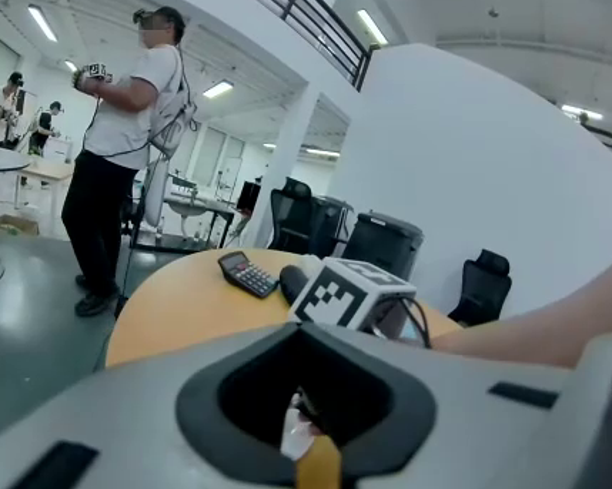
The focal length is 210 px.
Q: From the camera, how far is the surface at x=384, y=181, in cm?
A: about 246.4 cm
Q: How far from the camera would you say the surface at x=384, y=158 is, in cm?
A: about 248.4 cm
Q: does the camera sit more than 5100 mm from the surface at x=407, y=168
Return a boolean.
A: false
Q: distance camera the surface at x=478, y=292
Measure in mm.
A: about 1599 mm
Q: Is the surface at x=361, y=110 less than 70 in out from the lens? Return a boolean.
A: false
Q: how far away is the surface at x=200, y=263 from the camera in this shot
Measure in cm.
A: about 53.1 cm
